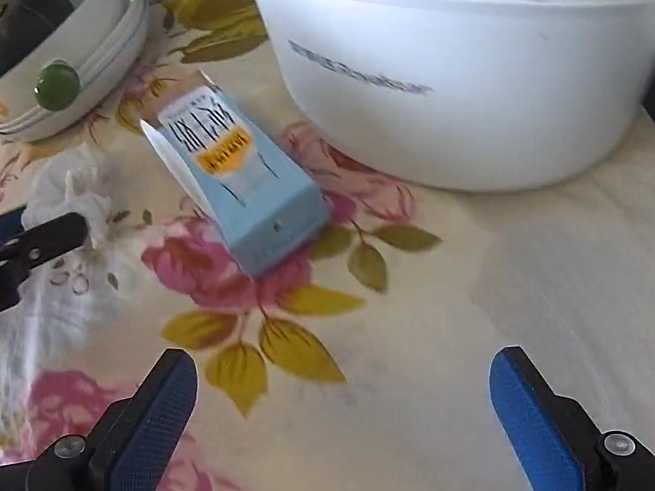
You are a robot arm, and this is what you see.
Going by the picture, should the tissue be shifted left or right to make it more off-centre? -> left
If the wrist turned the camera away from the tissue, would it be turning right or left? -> right
